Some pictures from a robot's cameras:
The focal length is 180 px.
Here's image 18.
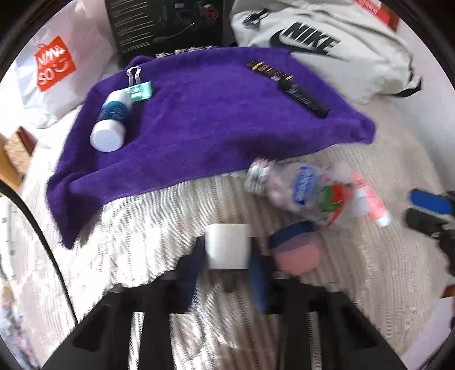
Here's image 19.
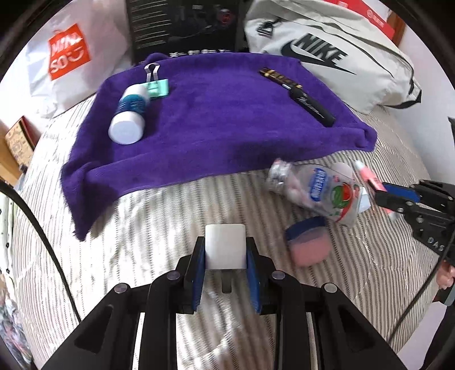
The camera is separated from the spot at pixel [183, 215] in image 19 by 5.6in.
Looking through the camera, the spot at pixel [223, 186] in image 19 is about 6.1in away.
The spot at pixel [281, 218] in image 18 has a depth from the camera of 5.4in.
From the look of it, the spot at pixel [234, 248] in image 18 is 4.1in from the camera.
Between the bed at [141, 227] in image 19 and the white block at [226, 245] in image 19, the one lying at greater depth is the bed.
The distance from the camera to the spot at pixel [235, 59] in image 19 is 8.9in.
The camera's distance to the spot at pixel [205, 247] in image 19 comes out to 4.1in.
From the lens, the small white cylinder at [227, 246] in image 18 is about 4.1in away.
